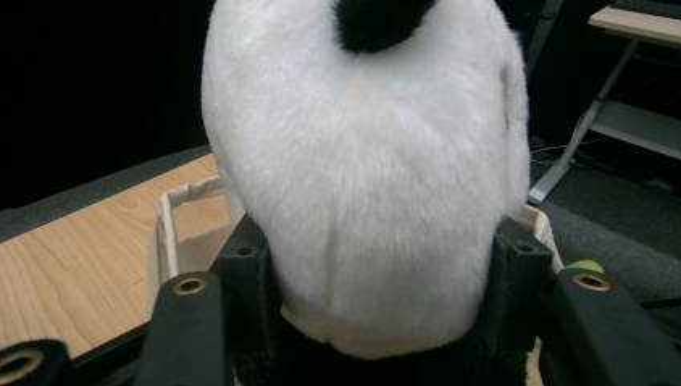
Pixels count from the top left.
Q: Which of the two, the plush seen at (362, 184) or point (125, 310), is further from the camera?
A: point (125, 310)
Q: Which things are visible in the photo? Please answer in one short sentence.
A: A black and white plush object, a black gripper, a pale fabric container, a wooden surface and part of a desk are visible.
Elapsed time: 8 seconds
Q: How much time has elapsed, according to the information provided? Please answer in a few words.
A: 8 seconds
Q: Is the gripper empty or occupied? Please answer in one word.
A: Occupied
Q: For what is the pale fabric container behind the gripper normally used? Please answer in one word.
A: Storage
